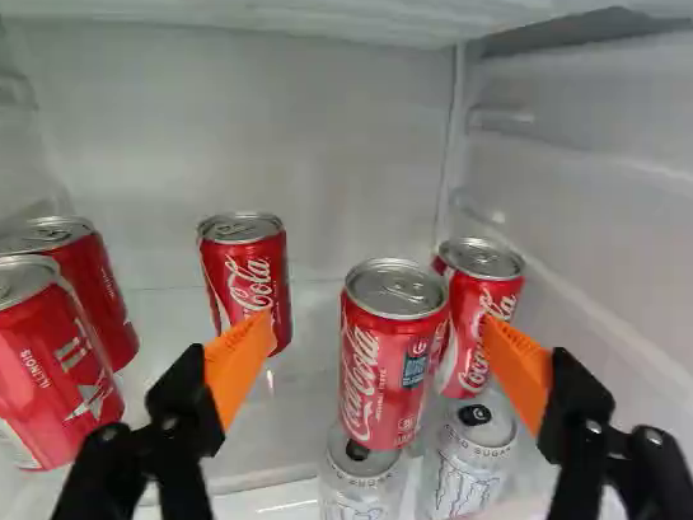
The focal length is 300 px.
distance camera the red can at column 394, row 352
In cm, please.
roughly 14.1 centimetres

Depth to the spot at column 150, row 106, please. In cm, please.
roughly 28.5 centimetres

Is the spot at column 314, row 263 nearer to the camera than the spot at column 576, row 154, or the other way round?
the spot at column 576, row 154

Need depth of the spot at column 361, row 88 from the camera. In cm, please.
roughly 30.1 centimetres

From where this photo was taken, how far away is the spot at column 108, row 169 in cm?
roughly 30.1 centimetres

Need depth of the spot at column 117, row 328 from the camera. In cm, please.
roughly 21.4 centimetres

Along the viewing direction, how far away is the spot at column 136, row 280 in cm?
roughly 34.7 centimetres

